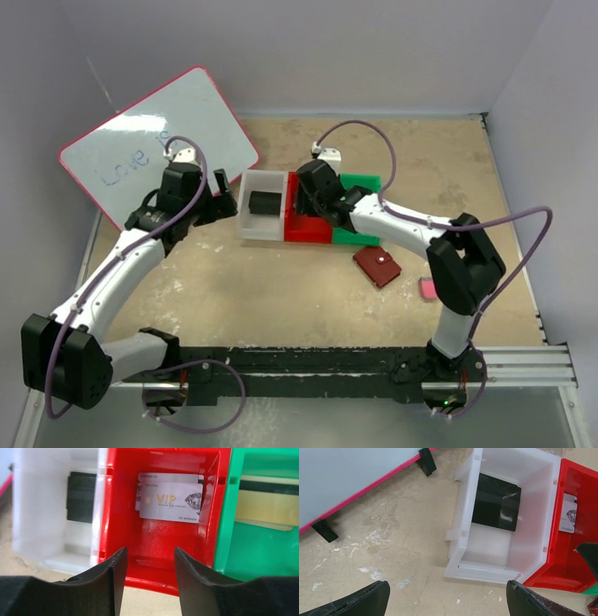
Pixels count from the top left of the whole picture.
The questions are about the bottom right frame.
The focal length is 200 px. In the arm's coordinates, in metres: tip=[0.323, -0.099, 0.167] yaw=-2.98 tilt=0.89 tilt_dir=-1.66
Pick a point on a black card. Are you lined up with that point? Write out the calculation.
Black card: pixel (495, 501)
Spot straight below the gripper: (420, 570)
Error right in the image: about 0.110 m
Error up in the image: about 0.104 m
Image right, in the arm's axes = (cos(yaw), sin(yaw)) = (cos(-2.98), sin(-2.98)) = (-0.987, -0.161)
Image up, in the arm's axes = (-sin(yaw), cos(yaw)) = (0.161, -0.987)
Move = error right * image right + error up * image up = 0.110 * (-0.987, -0.161) + 0.104 * (0.161, -0.987) = (-0.092, -0.120) m
Target = tip + move = (0.323, -0.099) + (-0.092, -0.120) = (0.231, -0.219) m
Length of the move = sqrt((-0.092)^2 + (-0.120)^2) = 0.151 m
Lined up (within 0.02 m)? 0.151 >= 0.02, so no
